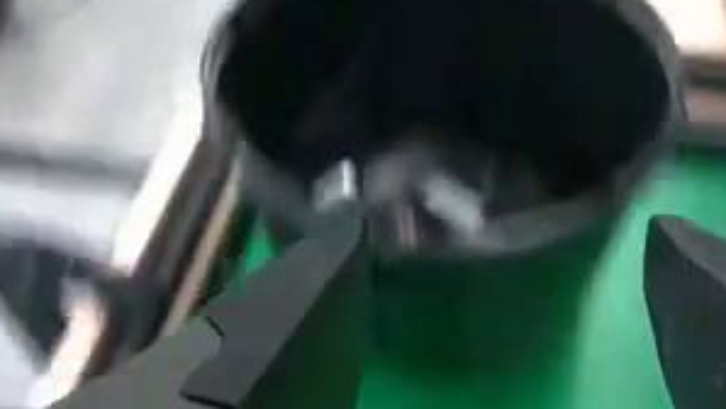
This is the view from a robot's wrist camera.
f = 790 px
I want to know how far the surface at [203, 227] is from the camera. About 15.8 inches
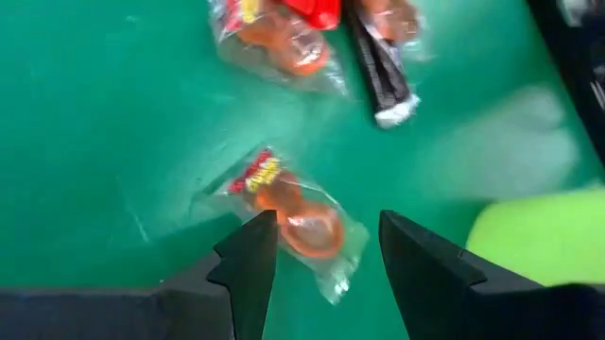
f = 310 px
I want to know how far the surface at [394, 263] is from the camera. About 3.6 inches
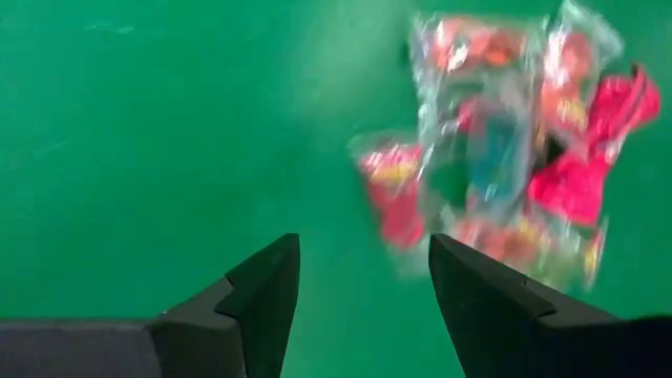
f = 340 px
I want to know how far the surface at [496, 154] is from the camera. About 6.8 inches
